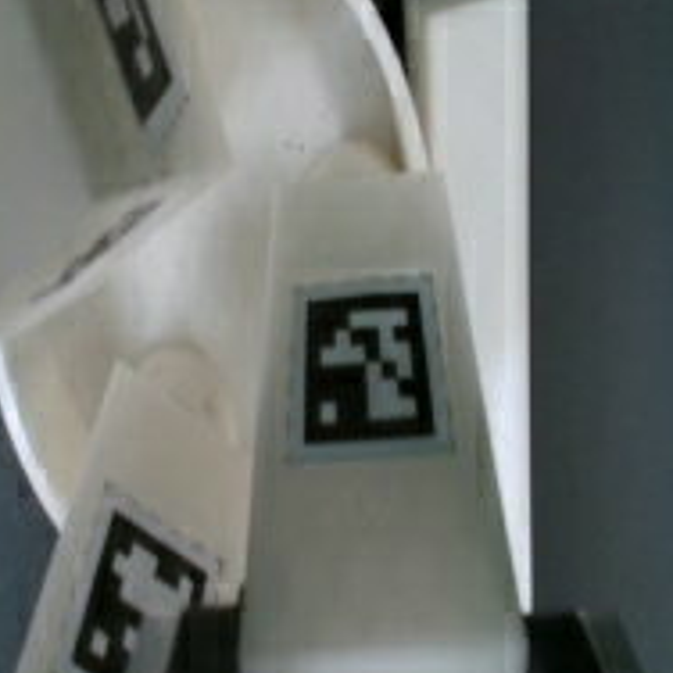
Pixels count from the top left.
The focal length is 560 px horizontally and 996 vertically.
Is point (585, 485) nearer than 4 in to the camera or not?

No.

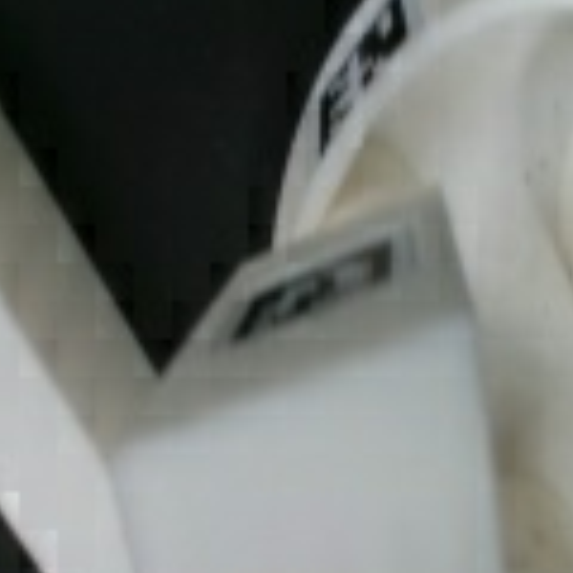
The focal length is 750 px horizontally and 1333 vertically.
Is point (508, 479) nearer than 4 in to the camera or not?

No.

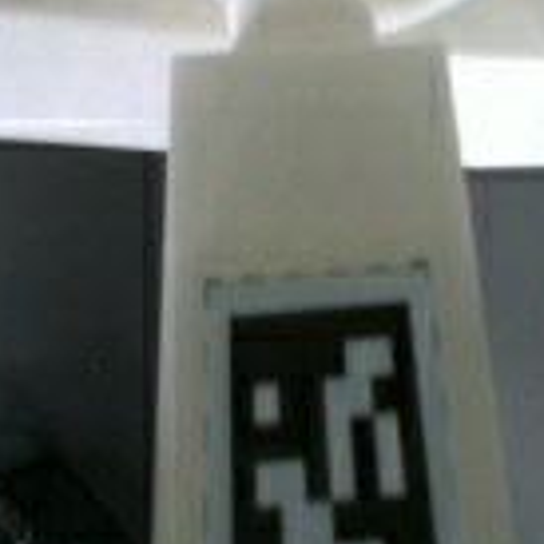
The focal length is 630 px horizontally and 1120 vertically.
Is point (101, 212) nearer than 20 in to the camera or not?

Yes.

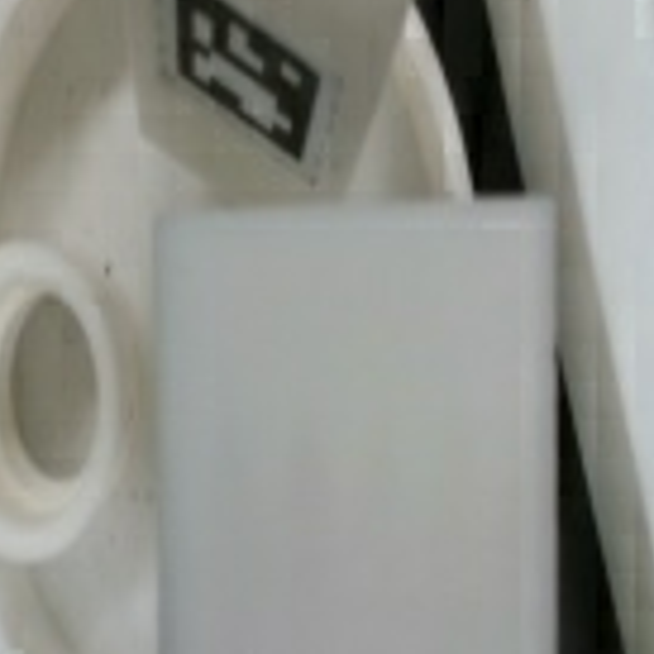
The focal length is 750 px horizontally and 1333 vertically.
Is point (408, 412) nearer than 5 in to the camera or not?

Yes.

